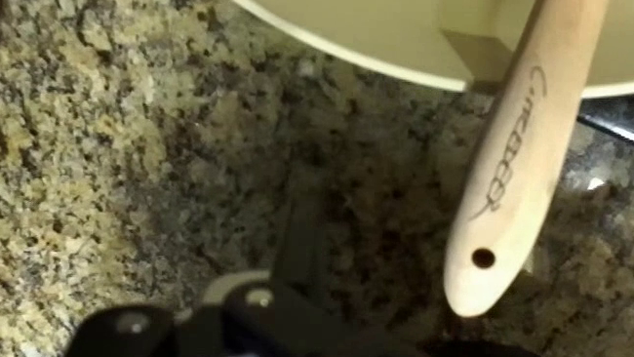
Distance of pixel (167, 243) from the lens? Give it in centimetres.
Roughly 38.1cm
distance the table near (92, 131) and pixel (167, 243)
Give it in centimetres.
Roughly 6.8cm
Say the depth of the table near (92, 131). Give it in centimetres.
Roughly 36.6cm
